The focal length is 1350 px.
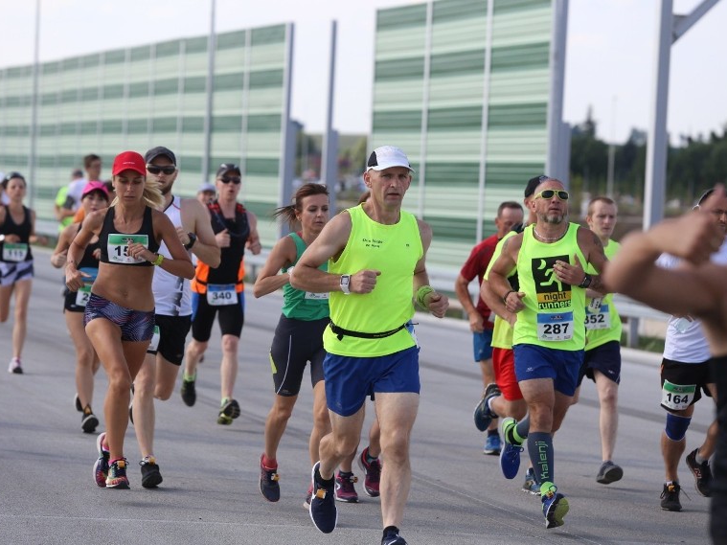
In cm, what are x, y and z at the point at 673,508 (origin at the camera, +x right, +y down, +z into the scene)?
(195, 148, 851)

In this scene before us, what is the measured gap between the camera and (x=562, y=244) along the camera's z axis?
27.2 feet

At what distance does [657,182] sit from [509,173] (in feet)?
14.2

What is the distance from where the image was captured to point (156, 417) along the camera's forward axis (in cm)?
1151

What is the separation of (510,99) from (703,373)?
49.2ft

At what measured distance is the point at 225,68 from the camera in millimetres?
33502

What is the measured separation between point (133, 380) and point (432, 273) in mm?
15069

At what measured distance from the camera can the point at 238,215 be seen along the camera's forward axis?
12490 mm

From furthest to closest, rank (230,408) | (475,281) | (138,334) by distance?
1. (475,281)
2. (230,408)
3. (138,334)

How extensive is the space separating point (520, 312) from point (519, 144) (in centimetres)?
1467

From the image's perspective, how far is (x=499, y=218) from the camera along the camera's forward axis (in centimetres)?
1104

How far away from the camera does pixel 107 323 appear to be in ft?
27.6

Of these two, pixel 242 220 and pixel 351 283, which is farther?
pixel 242 220

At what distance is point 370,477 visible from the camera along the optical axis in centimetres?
873

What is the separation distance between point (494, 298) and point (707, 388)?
1.49m

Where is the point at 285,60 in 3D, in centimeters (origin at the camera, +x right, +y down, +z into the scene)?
(-178, -487, 3105)

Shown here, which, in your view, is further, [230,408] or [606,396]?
[230,408]

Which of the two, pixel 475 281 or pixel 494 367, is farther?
pixel 475 281

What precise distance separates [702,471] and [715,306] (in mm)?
5387

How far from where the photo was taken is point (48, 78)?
47.8 meters

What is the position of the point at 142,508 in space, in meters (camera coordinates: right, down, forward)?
(-1.29, 1.37, 7.85)

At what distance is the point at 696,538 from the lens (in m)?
7.69

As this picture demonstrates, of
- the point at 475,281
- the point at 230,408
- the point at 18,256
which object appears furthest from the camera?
the point at 475,281
